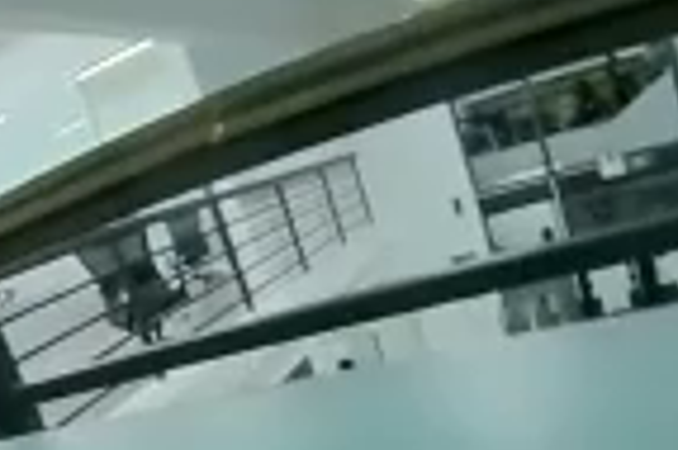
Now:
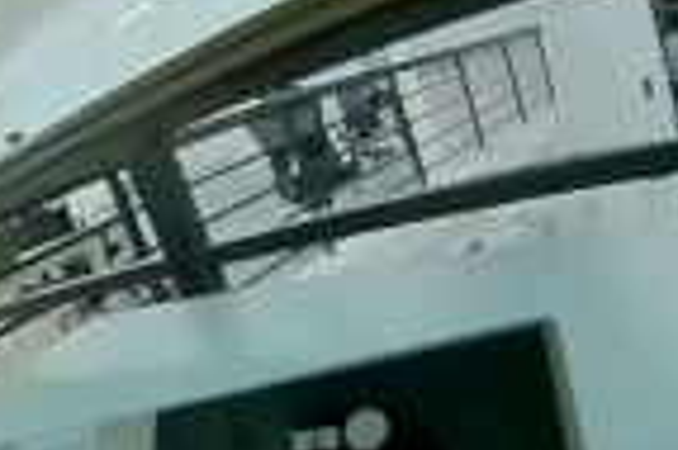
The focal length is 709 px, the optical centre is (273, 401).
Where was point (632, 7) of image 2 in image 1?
[440, 134]
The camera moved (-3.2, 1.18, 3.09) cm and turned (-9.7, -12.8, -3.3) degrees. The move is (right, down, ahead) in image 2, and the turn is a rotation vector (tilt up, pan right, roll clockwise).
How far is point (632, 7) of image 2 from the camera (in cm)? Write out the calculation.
In image 1: (440, 134)
Lens distortion: too large to triangulate
Depth ≈ 585.3 cm
